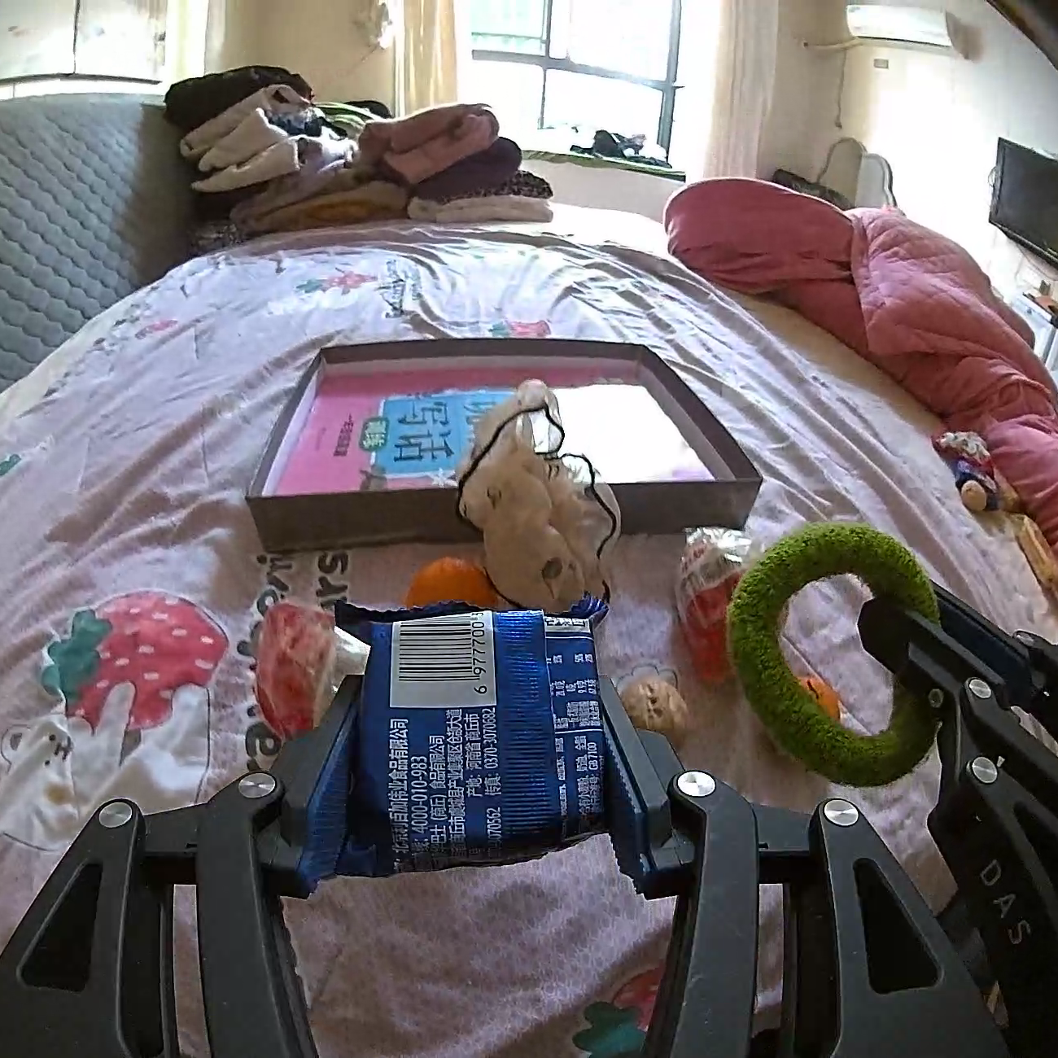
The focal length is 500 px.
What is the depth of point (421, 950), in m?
0.131
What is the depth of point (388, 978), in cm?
12.3
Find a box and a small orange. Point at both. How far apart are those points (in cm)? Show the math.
Box: pixel (369, 439), depth ≈ 34.1 cm
Small orange: pixel (451, 578), depth ≈ 20.5 cm
Gap across the image ≈ 11.3 cm
Depth gap = 34.1 − 20.5 = 13.6 cm
Total distance = √(gap across the image² + depth gap²) = √(11.3² + 13.6²) = 17.7 cm
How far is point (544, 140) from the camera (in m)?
2.217
